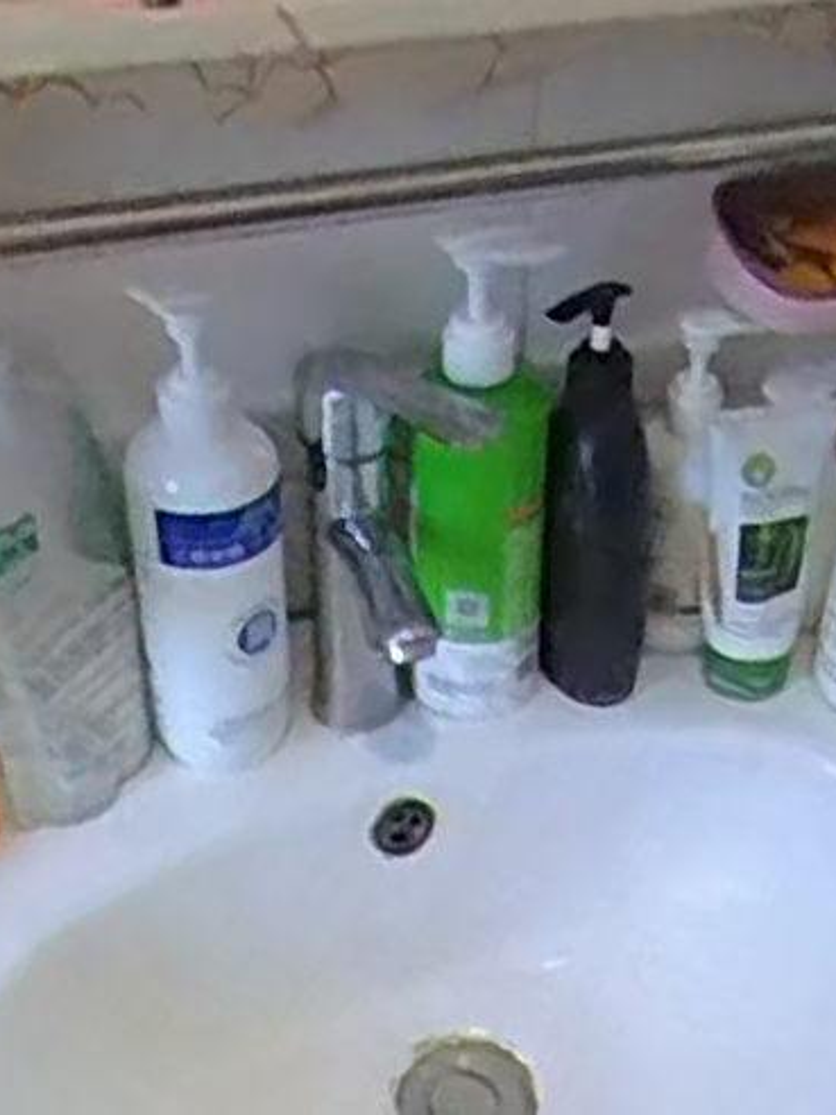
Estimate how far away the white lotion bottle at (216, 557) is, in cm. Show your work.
Edges: (194, 296), (216, 770)
Real span ~ 21.2 cm
Apparent span = sqrt((216 - 194)**2 + (770 - 296)**2) = 475 px
Focal length ~ 1650 px
Distance = focal length * real span / apparent span = 1650 * 21.2 / 475 = 73.6 cm
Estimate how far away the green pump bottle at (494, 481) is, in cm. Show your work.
Edges: (494, 228), (461, 719)
Real span ~ 22.5 cm
Apparent span = sqrt((494 - 461)**2 + (719 - 228)**2) = 492 px
Distance = focal length * real span / apparent span = 1650 * 22.5 / 492 = 75.5 cm
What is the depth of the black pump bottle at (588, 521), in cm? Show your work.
Edges: (601, 281), (593, 707)
Real span ~ 20.3 cm
Apparent span = sqrt((601 - 593)**2 + (707 - 281)**2) = 426 px
Distance = focal length * real span / apparent span = 1650 * 20.3 / 426 = 78.6 cm
